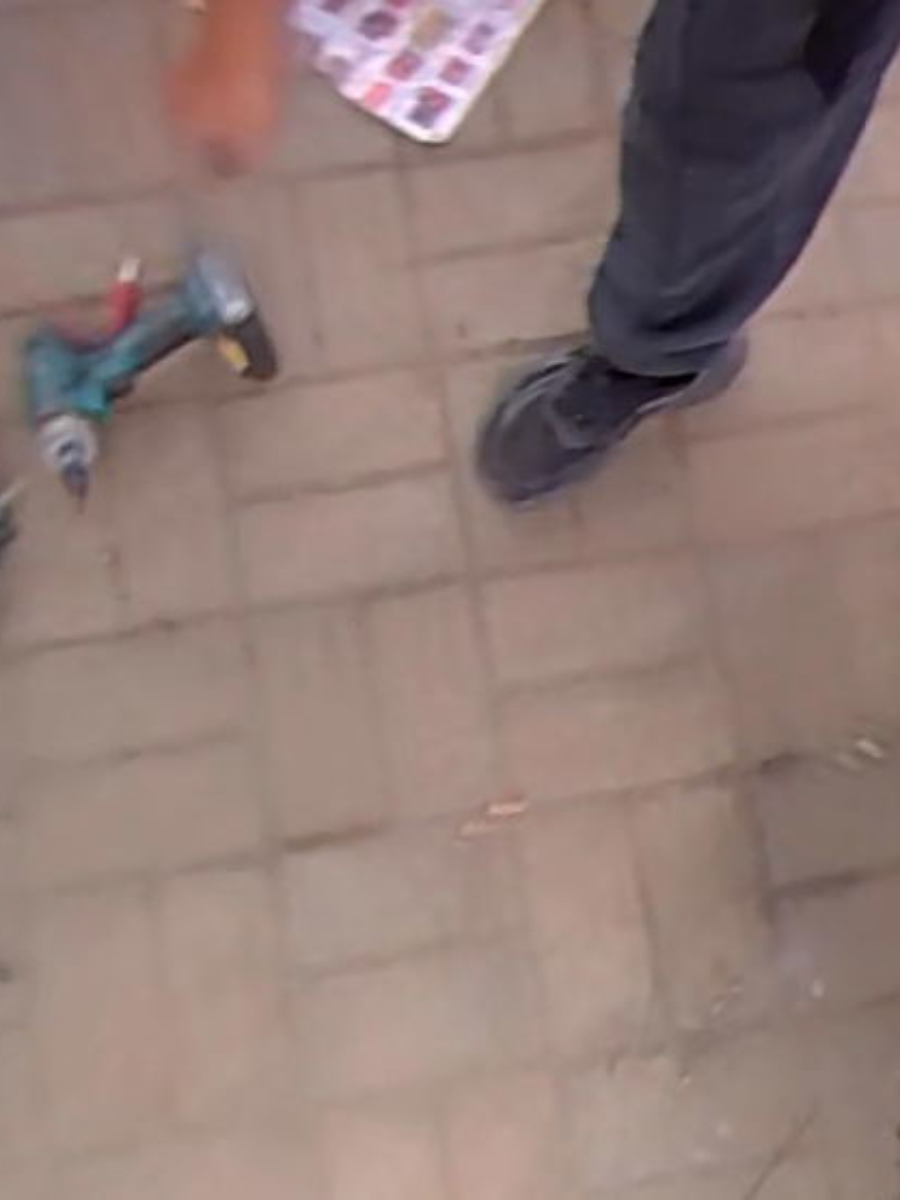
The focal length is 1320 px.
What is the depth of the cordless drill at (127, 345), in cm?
108.1
